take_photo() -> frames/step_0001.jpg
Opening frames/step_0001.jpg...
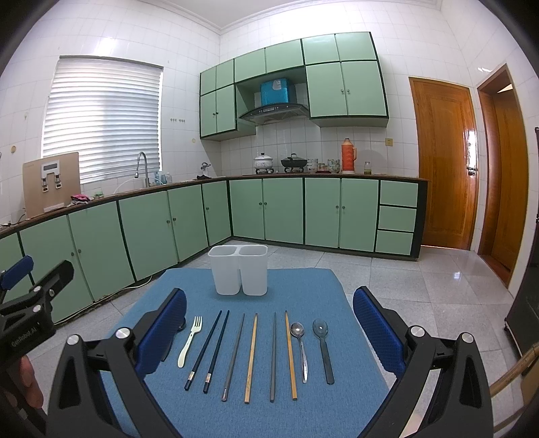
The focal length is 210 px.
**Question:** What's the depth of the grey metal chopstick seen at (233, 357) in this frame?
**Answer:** 32.9 cm

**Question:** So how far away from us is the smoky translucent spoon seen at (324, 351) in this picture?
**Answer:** 33.1 cm

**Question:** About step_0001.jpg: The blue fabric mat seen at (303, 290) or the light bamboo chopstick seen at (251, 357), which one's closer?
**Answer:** the light bamboo chopstick

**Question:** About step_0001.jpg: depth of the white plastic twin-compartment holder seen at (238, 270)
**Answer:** 52.6 cm

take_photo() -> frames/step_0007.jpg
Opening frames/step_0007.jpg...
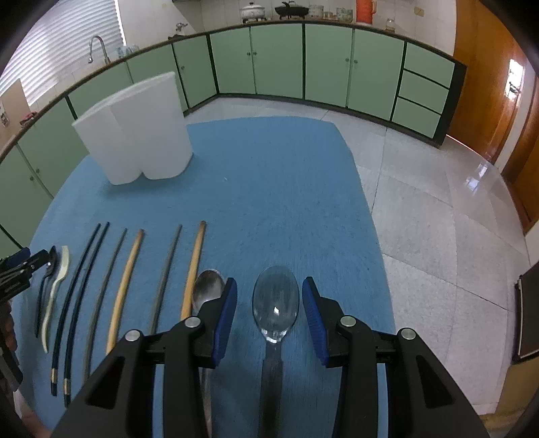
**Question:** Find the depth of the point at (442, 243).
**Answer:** 69.9 cm

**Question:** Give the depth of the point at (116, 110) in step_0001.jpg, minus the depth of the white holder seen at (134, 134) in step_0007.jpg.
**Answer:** 126.1 cm

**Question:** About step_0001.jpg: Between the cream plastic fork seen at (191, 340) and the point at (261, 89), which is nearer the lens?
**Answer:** the cream plastic fork seen at (191, 340)

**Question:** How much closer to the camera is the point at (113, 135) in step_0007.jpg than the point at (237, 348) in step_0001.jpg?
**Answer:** 18.0 cm

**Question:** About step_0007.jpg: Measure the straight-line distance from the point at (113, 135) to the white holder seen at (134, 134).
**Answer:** 3.5 cm

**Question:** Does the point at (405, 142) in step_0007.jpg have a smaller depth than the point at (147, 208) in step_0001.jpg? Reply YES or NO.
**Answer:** YES

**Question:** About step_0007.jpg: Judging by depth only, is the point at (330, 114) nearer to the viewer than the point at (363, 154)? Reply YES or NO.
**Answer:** NO

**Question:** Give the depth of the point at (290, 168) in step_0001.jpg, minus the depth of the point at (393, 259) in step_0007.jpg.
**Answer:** 160.1 cm

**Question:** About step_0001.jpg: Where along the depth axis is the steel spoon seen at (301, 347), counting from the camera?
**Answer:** 35.1 cm

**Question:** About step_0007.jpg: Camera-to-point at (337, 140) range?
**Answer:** 27.1 cm

